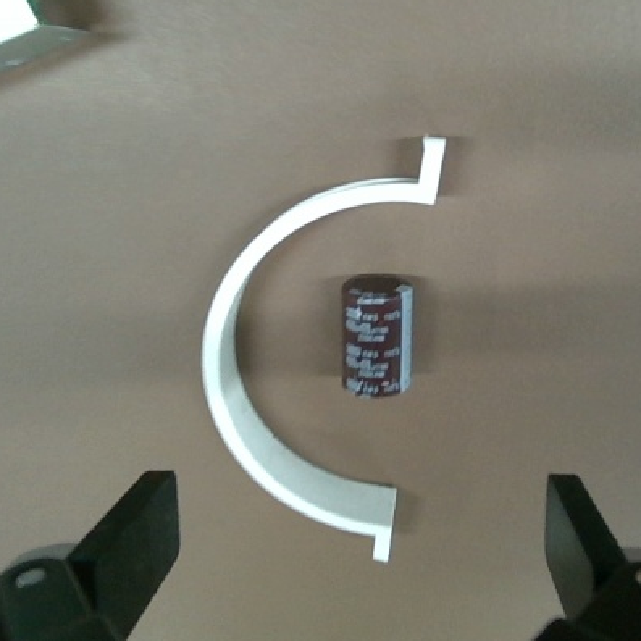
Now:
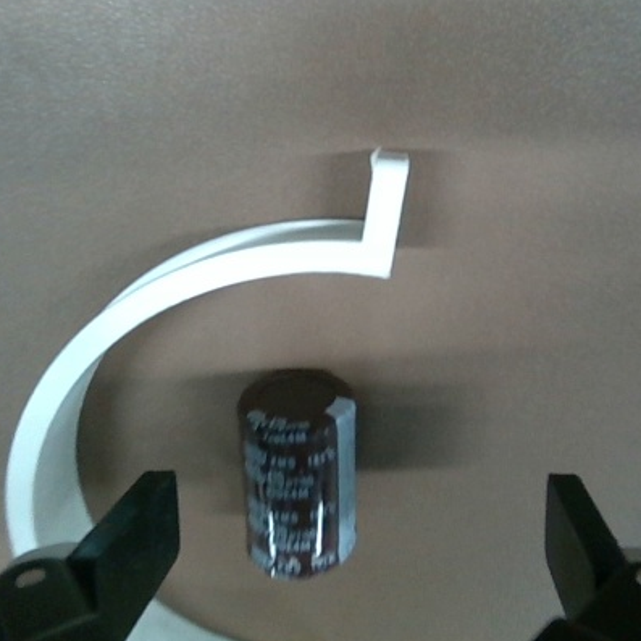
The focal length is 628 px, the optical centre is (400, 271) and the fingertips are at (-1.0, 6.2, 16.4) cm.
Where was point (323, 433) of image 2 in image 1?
[394, 299]
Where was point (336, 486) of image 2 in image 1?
[400, 338]
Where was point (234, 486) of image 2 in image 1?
[333, 352]
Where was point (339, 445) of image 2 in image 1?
[403, 311]
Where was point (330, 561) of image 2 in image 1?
[395, 388]
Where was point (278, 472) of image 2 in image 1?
[367, 323]
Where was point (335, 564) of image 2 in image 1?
[398, 392]
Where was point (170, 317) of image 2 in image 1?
[298, 240]
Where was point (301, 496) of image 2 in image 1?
[379, 340]
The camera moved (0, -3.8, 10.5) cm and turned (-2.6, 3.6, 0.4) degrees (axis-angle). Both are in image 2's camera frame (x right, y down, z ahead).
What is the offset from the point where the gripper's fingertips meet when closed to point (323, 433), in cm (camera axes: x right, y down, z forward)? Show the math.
Match in image 1: (394, 299)
Lens distortion: small
Corrected for the turn = (394, 299) rotated by (2.6, -3.6, -0.4) degrees = (355, 271)
Disparity in y = 271 - 433 = -162 px
Pixels from centre = 271 - 271 = 0 px
Depth = (focal length * move down - pixels from centre * move ahead) / disparity = (628 * (-3.8) - 0 * 10.5) / (-162) = (-2386.4 - 0) / (-162) = -2386.4 / (-162) = 14.7 cm
Right of the camera = (x - centre x) * depth / focal length = (323 - 400) * 14.7 / 628 = -1.8 cm
Down from the camera = (y - centre y) * depth / focal length = (433 - 271) * 14.7 / 628 = 3.8 cm
From the fingertips = (right, down, depth) - fingertips = (-1.8, 3.8, 14.7) - (-1.0, 6.2, 16.4) = (-0.8, -2.4, -1.7) cm
Between the fingers? no
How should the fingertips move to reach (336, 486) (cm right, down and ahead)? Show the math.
Match in image 1: (400, 338)
Lens distortion: small
Corrected for the turn = (400, 338) rotated by (2.6, -3.6, -0.4) degrees = (361, 310)
Disparity in y = 310 - 486 = -176 px
Pixels from centre = 310 - 271 = 39 px
Depth = (focal length * move down - pixels from centre * move ahead) / disparity = (628 * (-3.8) - 39 * 10.5) / (-176) = (-2386.4 - 409.5) / (-176) = -2795.9 / (-176) = 15.9 cm
Right of the camera = (x - centre x) * depth / focal length = (336 - 400) * 15.9 / 628 = -1.6 cm
Down from the camera = (y - centre y) * depth / focal length = (486 - 271) * 15.9 / 628 = 5.4 cm
From the fingertips = (right, down, depth) - fingertips = (-1.6, 5.4, 15.9) - (-1.0, 6.2, 16.4) = (-0.6, -0.8, -0.5) cm
Between the fingers? yes
